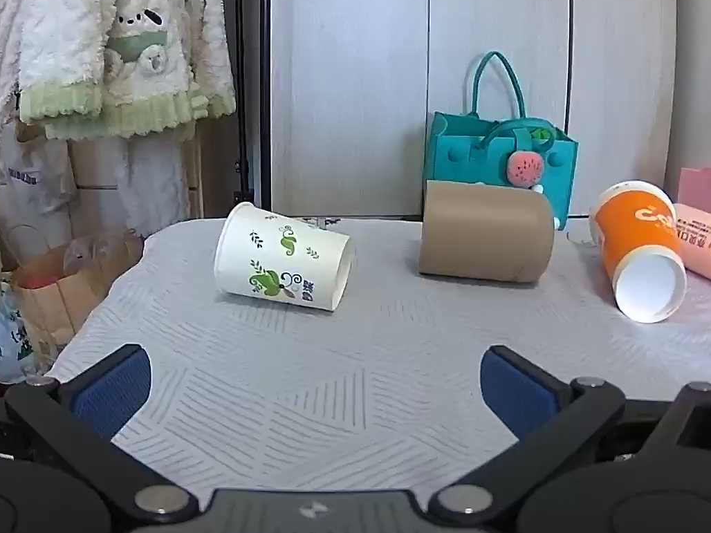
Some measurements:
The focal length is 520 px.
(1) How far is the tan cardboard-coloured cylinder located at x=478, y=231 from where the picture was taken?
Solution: About 0.366 metres
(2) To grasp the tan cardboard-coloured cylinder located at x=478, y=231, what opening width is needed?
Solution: About 0.072 metres
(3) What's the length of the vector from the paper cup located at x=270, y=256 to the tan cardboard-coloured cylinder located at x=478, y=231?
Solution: About 0.154 metres
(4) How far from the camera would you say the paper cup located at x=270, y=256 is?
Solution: About 0.328 metres
